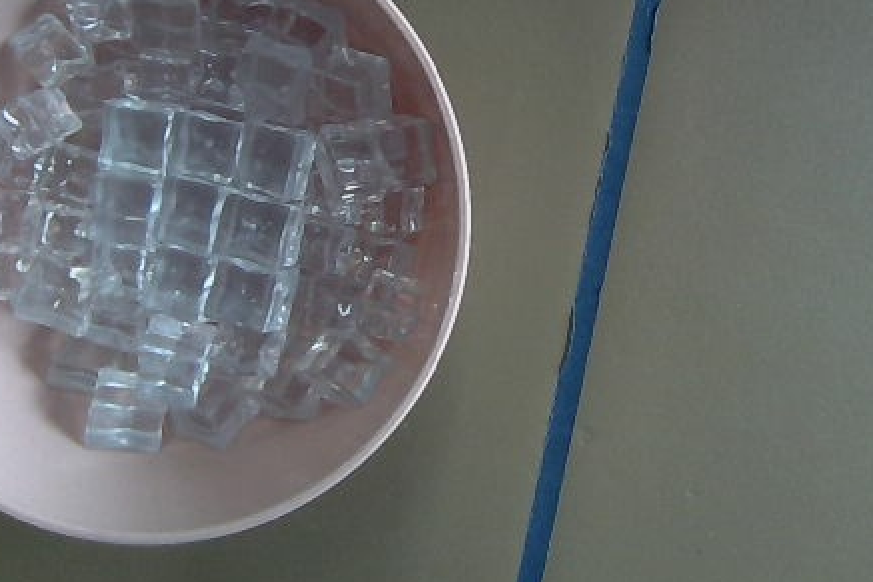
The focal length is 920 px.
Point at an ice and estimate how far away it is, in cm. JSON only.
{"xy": [46, 47], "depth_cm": 32.6}
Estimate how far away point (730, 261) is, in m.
0.374
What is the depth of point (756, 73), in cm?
37.3
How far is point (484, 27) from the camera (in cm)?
37.4
